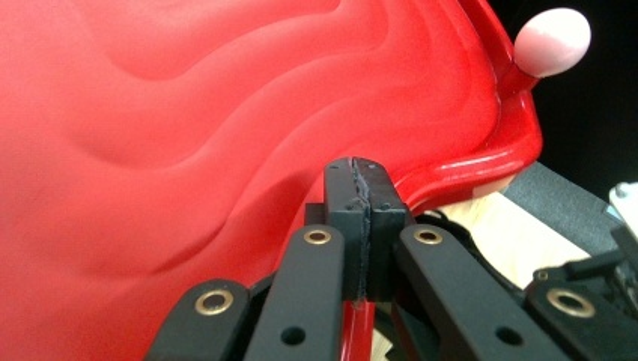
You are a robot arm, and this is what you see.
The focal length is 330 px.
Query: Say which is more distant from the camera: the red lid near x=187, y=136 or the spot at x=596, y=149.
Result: spot at x=596, y=149
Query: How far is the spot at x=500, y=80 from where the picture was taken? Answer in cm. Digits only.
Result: 19.2
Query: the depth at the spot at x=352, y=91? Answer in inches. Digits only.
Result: 5.4
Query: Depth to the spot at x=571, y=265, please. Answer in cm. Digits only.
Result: 18.8
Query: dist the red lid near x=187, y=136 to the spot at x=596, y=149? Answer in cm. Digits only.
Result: 145.2
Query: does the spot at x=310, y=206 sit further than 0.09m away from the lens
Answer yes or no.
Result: yes
